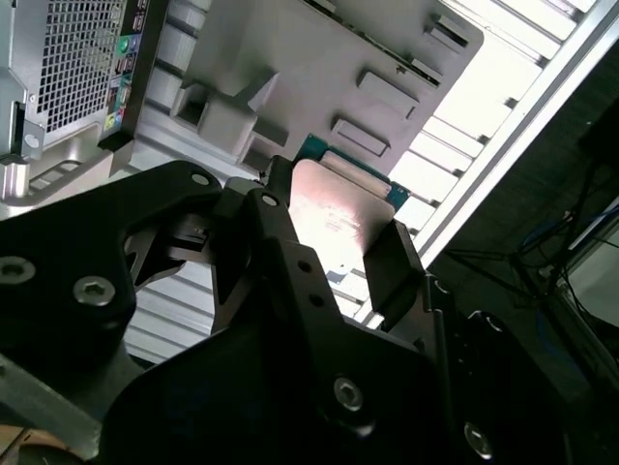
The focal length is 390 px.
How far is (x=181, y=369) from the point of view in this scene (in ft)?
0.199

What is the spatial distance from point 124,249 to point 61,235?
0.036 feet

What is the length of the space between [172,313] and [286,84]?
1.111 feet

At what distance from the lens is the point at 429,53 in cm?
32.9

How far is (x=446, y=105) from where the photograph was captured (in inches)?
14.06

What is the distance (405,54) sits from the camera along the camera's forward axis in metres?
0.331

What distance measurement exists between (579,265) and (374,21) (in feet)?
4.166

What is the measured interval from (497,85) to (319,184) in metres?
0.291

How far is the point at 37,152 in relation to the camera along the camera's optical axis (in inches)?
9.53

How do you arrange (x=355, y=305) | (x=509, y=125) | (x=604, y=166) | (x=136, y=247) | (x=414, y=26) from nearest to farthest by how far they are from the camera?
(x=136, y=247)
(x=414, y=26)
(x=509, y=125)
(x=355, y=305)
(x=604, y=166)

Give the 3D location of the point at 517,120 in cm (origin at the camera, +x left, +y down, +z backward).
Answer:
(-19.9, -10.4, -36.0)

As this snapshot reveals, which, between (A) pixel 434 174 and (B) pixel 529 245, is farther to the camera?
(B) pixel 529 245

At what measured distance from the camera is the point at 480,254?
4.501 ft

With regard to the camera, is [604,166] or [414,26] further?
[604,166]

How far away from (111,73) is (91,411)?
1.055ft

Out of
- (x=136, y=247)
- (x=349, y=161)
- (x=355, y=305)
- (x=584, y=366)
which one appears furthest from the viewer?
(x=584, y=366)

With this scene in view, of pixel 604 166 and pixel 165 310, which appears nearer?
pixel 165 310

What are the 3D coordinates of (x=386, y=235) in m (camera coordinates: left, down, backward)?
(-0.030, 0.002, -0.147)

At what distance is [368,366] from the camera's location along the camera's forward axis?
0.069m

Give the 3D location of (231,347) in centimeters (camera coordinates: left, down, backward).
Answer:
(1.4, 2.1, -6.9)

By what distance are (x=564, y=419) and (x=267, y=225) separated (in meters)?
0.079

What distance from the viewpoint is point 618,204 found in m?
0.995

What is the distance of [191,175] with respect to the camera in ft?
0.346
